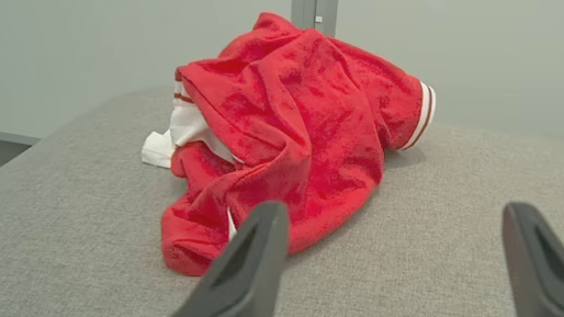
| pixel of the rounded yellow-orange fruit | not in frame |
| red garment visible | yes |
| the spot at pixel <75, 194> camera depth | 376 millimeters |
